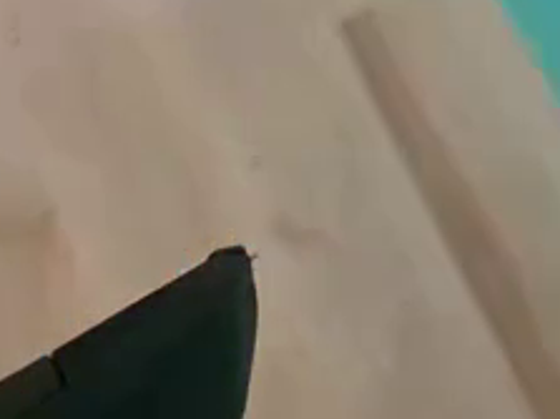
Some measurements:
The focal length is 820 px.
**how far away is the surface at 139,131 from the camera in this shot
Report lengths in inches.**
8.9

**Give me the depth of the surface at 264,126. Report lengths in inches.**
8.6

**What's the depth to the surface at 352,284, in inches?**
8.1

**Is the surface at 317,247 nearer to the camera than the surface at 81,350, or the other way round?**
surface at 81,350

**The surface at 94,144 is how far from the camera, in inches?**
9.0

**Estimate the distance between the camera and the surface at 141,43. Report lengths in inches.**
9.1

